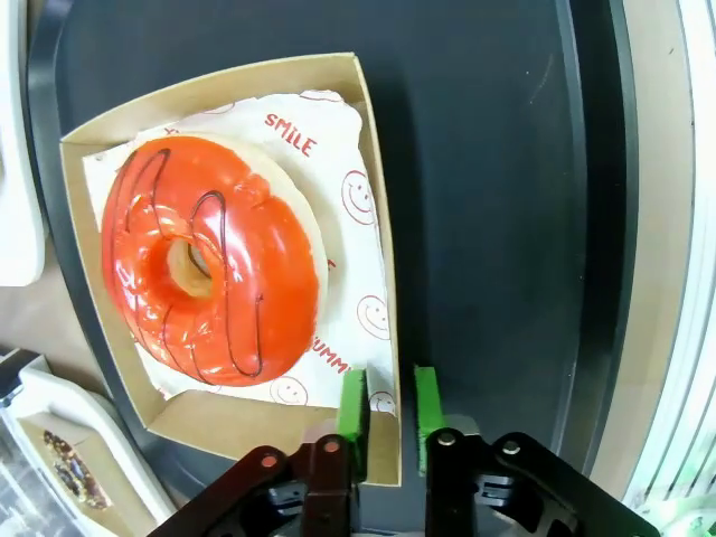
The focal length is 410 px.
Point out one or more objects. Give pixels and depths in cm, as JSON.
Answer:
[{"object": "large black plastic tray", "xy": [492, 169], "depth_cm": 12.4}]

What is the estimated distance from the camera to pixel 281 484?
9.0 cm

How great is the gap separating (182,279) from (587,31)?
157mm

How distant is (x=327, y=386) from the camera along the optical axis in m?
0.158

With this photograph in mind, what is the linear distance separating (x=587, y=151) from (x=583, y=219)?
23 mm

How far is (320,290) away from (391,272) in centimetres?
2.2

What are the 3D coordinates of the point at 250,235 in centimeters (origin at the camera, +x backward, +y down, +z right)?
(-10.8, -1.1, -2.9)

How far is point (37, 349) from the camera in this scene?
0.265 metres

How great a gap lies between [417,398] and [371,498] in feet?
0.350

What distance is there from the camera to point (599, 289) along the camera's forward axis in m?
0.124

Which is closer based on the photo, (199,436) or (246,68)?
(246,68)

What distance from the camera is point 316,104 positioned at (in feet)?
0.373

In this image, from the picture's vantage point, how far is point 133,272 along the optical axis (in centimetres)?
12.2

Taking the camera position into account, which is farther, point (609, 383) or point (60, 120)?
point (60, 120)

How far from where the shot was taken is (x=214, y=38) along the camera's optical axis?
132 millimetres

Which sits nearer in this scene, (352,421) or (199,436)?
(352,421)

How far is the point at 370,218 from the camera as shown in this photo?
12.6cm

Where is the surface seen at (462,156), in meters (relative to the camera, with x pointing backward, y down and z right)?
(-0.125, -0.039, 0.034)
